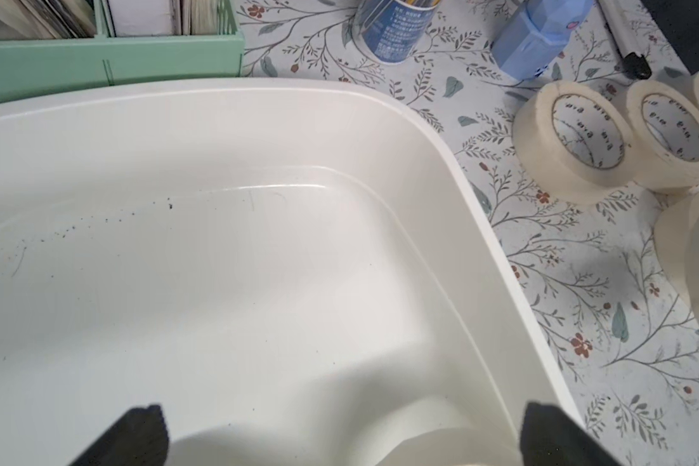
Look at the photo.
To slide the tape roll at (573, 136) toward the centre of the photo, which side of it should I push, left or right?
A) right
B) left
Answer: A
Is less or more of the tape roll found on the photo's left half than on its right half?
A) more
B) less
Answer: B
